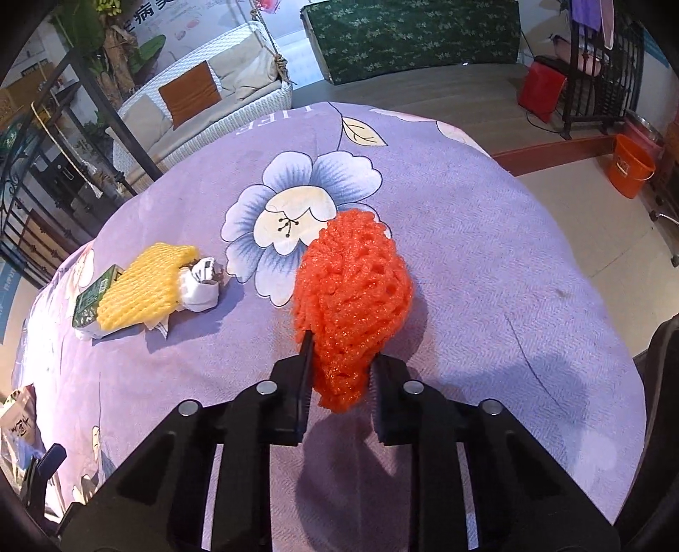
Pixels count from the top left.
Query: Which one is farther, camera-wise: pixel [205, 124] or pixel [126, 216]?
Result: pixel [205, 124]
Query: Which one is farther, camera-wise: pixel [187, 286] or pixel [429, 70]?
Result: pixel [429, 70]
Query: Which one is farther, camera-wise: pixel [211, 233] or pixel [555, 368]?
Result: pixel [211, 233]
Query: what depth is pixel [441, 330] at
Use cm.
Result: 12.1 cm
